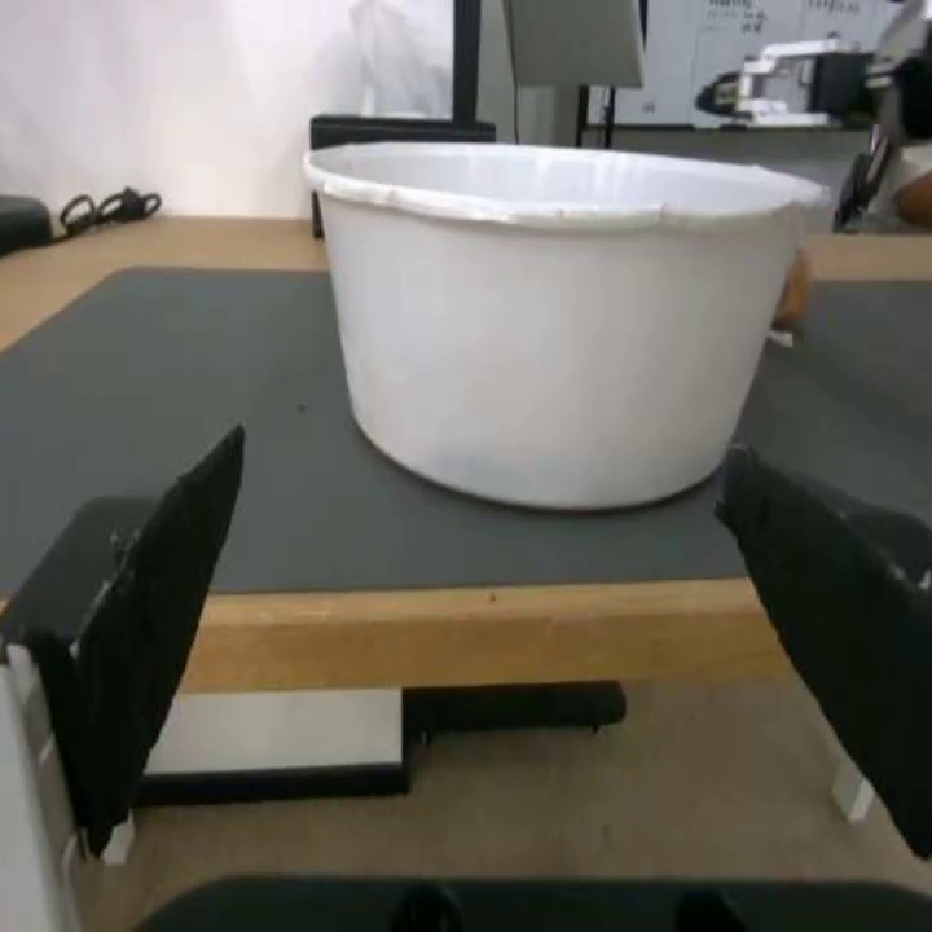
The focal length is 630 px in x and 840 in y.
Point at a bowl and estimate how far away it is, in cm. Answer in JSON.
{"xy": [558, 319], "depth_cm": 23.0}
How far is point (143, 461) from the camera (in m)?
0.288
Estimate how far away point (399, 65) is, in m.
0.715
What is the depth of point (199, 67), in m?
0.762
